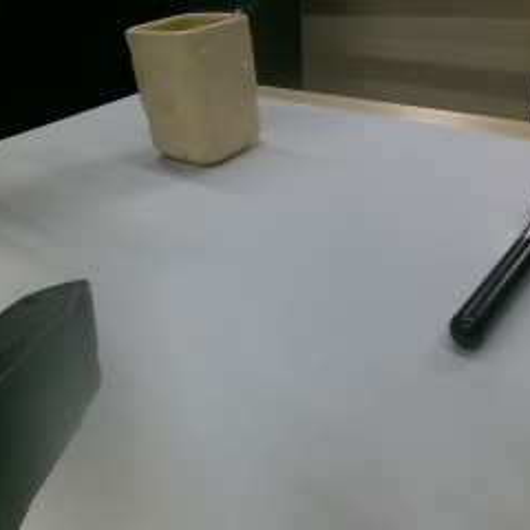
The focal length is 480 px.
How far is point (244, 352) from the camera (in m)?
0.228
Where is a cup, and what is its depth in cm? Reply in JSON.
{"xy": [193, 49], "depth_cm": 35.6}
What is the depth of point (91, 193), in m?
0.395
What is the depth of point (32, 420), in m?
0.069
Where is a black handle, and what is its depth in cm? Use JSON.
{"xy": [478, 312], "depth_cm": 21.5}
